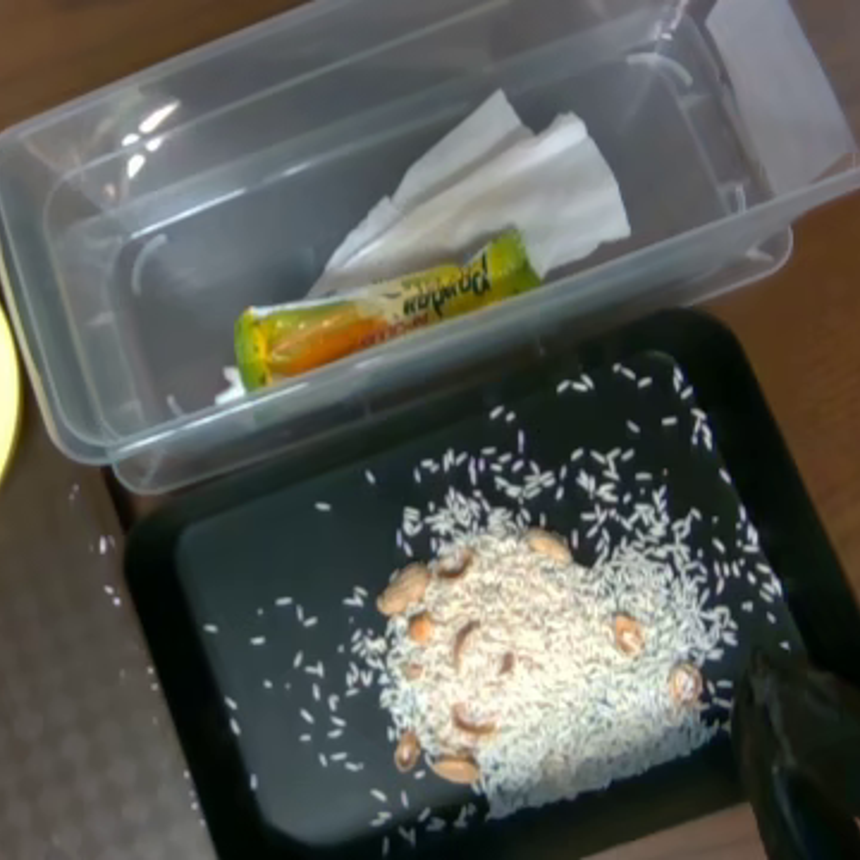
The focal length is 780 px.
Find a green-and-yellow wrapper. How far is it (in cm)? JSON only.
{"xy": [297, 335], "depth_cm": 32.9}
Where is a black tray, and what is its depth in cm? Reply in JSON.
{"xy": [240, 548], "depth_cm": 35.6}
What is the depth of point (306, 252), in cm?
37.1
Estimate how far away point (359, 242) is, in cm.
35.0
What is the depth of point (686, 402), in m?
0.344
